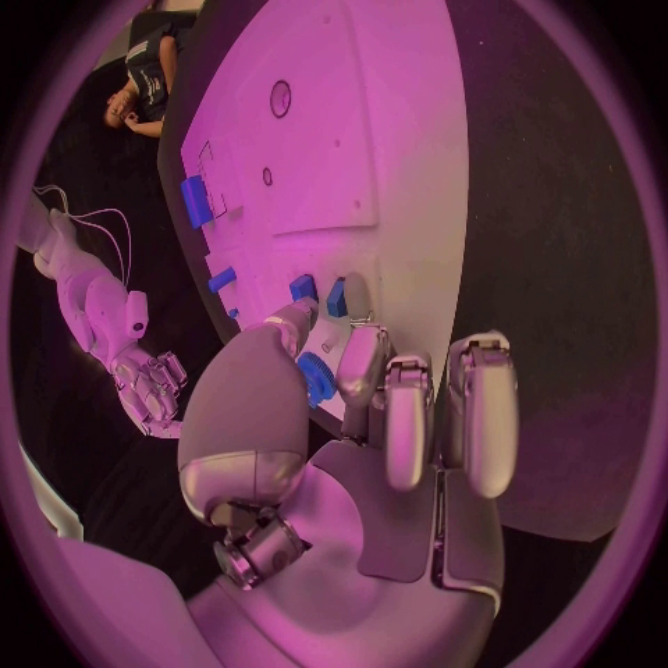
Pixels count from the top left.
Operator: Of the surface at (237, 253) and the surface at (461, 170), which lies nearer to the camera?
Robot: surface at (461, 170)
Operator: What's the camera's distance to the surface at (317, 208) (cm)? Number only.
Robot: 11.9
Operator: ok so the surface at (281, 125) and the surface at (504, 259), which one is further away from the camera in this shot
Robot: surface at (281, 125)
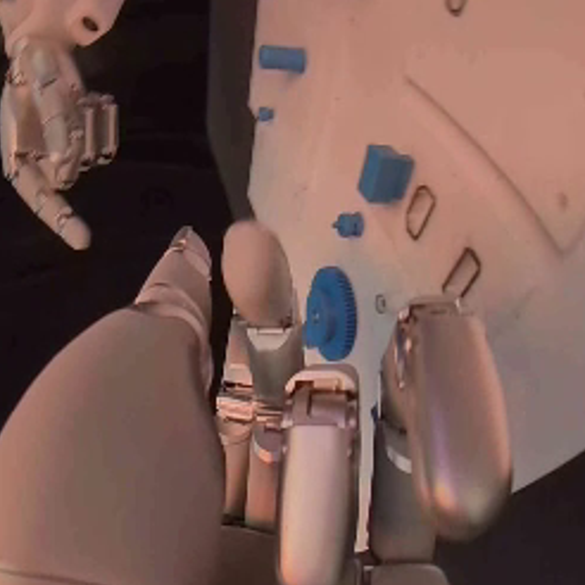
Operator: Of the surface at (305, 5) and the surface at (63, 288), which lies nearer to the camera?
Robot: surface at (305, 5)
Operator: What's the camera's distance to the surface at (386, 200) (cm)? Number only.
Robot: 17.5
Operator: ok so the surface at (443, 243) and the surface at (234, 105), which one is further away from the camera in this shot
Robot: surface at (234, 105)
